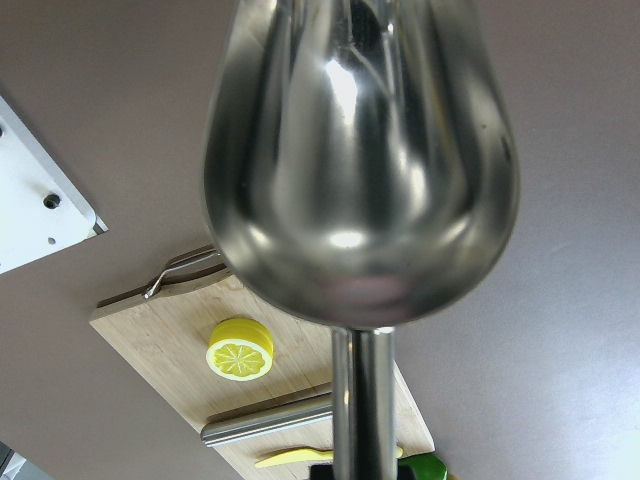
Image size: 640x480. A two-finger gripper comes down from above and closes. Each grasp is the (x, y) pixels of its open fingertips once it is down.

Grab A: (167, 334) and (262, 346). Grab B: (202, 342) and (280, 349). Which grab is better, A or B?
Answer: B

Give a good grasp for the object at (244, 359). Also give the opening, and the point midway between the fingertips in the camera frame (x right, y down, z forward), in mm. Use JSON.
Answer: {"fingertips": [[198, 339], [284, 352]], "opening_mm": 81, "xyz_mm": [-74, 100, 430]}

